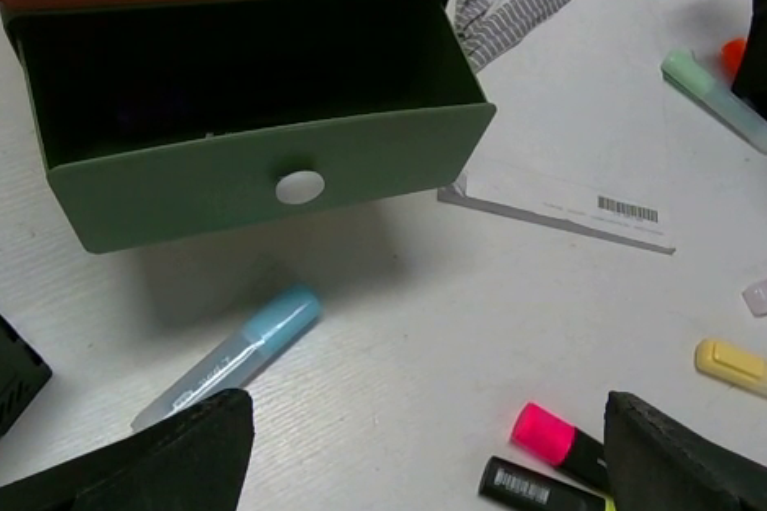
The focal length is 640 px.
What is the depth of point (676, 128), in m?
0.524
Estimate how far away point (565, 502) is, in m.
0.369
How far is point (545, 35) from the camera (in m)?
0.509
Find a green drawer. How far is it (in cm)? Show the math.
Pixel: (175, 111)
Endpoints: (39, 137), (464, 55)
Apparent size = sqrt((464 - 39)^2 + (137 - 55)^2) = 433 px
Actual size ≈ 18.5 cm
Depth = focal length * actual size / apparent size = 640 * 18.5 / 433 = 27.3 cm
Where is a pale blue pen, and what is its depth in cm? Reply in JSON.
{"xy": [276, 327], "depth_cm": 35.5}
